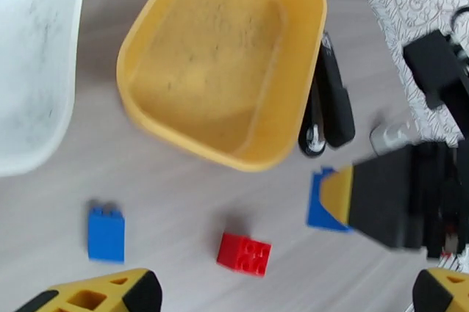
- Toward the blue brick at (105, 225): must the white tray at (25, 113) shift left or right in the frame?
(A) right
(B) left
- A
- If the robot picked up the white tray at (25, 113), which way would it have to carry it in the image to reach the blue brick at (105, 225), down or up?
(A) down
(B) up
- A
- Moving the gripper 20 centimeters ahead, are its fingertips carried past the white tray at (25, 113)?
(A) Yes
(B) No
- A
